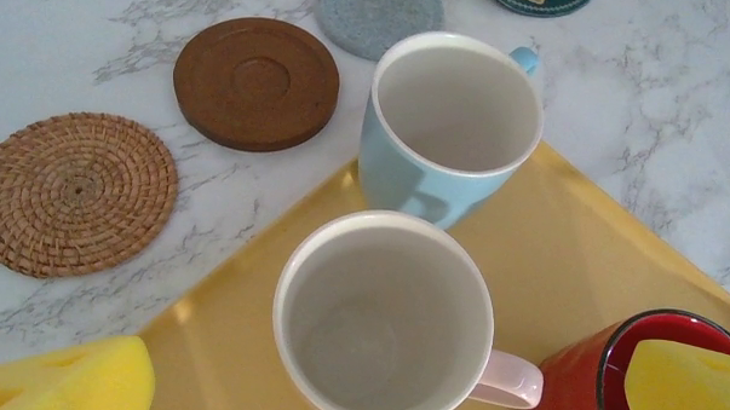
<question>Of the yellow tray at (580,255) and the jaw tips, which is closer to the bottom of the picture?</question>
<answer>the jaw tips</answer>
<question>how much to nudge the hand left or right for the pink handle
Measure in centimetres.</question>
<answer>right 4.8 cm</answer>
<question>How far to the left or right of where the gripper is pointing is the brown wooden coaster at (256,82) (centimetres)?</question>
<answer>left 9.3 cm</answer>
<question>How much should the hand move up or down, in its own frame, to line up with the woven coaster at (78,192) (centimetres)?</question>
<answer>down 4.9 cm</answer>
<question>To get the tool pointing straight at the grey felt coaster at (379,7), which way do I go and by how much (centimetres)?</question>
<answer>left 1.1 cm / up 3.2 cm</answer>
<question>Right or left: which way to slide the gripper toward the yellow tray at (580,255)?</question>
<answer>right</answer>
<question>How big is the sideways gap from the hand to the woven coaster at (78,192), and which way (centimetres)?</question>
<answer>left 18.2 cm</answer>
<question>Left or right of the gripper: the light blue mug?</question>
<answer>right</answer>
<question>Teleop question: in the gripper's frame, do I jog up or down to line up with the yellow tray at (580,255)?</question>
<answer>down</answer>
